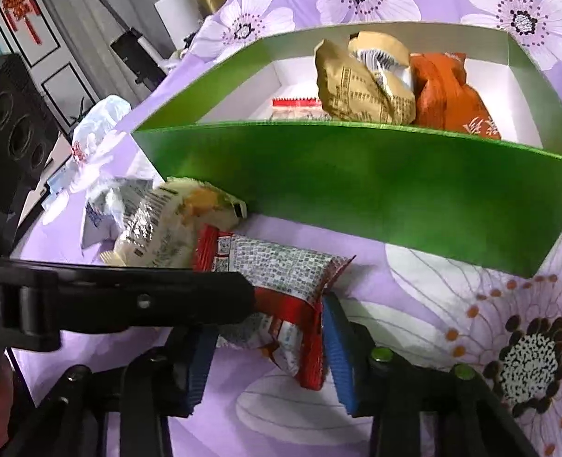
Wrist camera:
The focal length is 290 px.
**I need to know which of the tan bag at [358, 87] and the packet at [271, 292] is farther from the camera.**
The tan bag.

**is the point at [351, 232] further away than 6.7 centimetres from cam
(yes/no)**
Yes.

**Length of the straight line joining the tan bag at [358, 87] and the packet at [271, 292]?**
Roughly 11.5 centimetres.

**Which one is closer up, the point at [197, 237] or the point at [223, 242]?**
The point at [223, 242].

**At what distance from the camera does the orange bag at [452, 97] appear?**
Roughly 13.8 centimetres.

